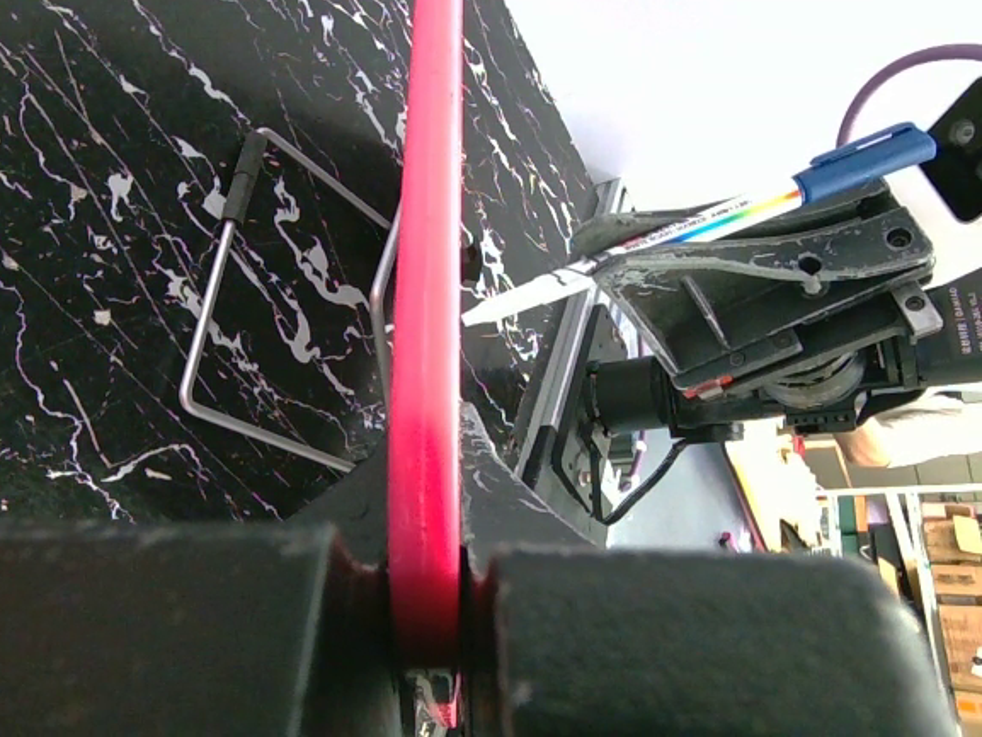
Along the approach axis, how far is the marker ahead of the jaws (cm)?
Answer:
10.1 cm
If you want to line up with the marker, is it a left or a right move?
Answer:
Right
